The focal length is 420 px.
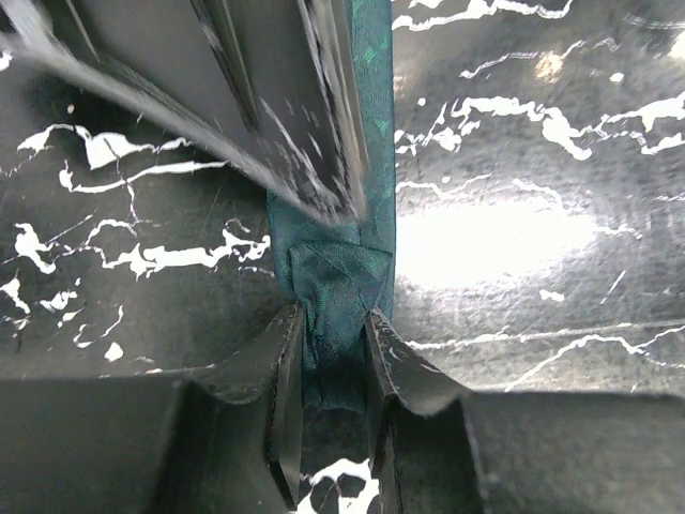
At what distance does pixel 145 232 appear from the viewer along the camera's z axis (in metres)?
0.161

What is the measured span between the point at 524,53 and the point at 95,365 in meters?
0.204

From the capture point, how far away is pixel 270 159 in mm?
107

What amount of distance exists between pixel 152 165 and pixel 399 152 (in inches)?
3.81

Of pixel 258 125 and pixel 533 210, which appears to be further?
pixel 533 210

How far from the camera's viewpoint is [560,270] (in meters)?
0.153

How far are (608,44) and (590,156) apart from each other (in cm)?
4.5

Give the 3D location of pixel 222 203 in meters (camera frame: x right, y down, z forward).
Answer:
(-0.047, -0.022, 0.161)

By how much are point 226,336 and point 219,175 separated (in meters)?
0.062

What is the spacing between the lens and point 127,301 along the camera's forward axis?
160mm

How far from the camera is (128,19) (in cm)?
9.0

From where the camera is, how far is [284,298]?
15.7 cm

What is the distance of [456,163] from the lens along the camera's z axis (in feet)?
0.516

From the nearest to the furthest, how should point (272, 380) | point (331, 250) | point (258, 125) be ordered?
point (272, 380), point (258, 125), point (331, 250)

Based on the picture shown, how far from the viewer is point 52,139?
166mm

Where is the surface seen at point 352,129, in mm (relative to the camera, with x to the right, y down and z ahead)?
(2, -32, 103)

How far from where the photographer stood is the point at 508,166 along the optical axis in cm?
15.6

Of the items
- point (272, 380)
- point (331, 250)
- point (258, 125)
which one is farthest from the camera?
point (331, 250)

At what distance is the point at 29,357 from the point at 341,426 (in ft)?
0.407

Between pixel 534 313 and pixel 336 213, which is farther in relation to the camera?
pixel 534 313

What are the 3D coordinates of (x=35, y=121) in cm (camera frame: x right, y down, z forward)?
(-12.5, -5.6, 16.7)

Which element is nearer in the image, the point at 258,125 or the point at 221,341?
the point at 258,125

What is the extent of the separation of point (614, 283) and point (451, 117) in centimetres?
8.6
